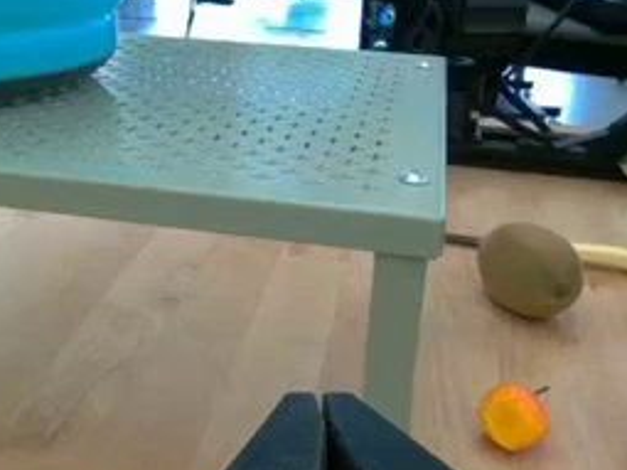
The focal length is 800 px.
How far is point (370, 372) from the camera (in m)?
0.238
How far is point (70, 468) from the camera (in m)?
0.345
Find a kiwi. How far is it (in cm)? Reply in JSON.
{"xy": [527, 259], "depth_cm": 46.3}
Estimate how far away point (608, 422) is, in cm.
38.4
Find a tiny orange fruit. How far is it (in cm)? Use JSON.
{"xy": [517, 422], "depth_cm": 35.4}
